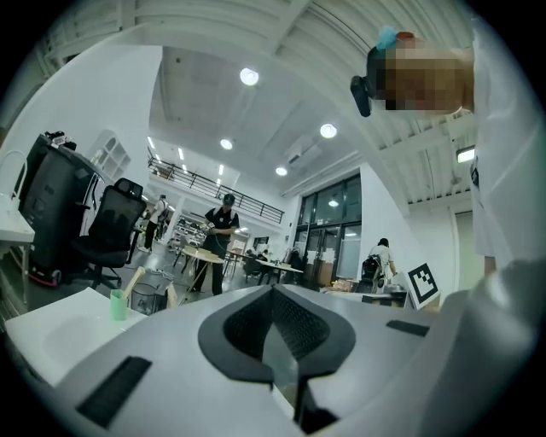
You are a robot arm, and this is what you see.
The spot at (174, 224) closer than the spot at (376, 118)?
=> no
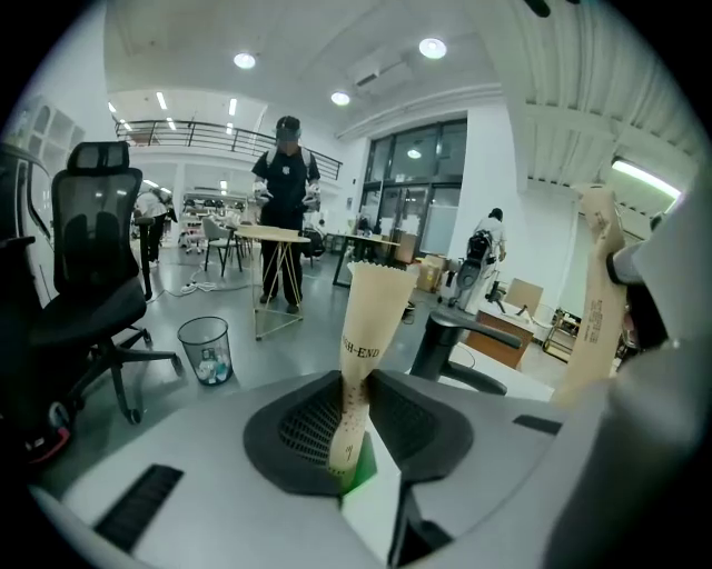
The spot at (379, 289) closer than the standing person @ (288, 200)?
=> yes
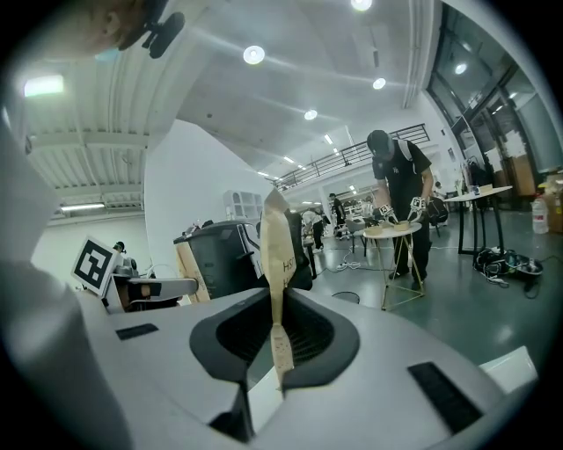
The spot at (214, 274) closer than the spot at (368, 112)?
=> yes
